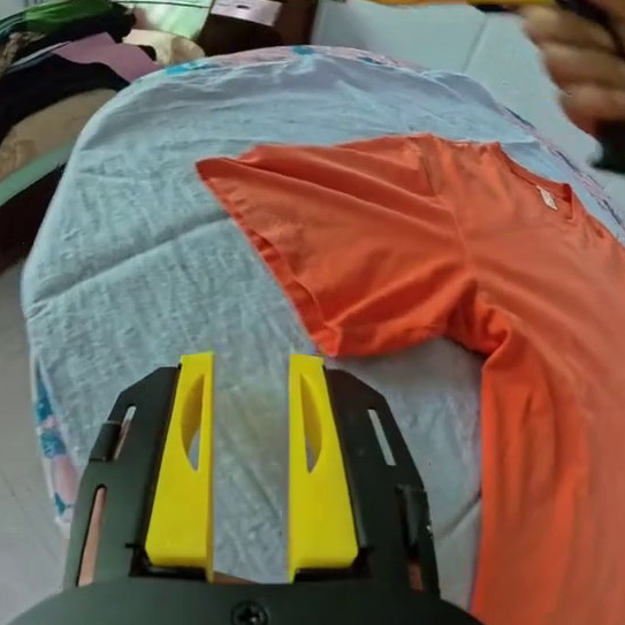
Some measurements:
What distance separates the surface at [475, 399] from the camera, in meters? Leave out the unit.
0.232
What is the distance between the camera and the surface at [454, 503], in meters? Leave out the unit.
0.185
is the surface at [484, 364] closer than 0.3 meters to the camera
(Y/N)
Y
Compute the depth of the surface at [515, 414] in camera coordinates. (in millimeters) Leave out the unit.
218
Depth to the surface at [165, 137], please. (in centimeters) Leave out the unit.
30.4
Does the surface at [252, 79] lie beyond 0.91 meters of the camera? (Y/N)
N
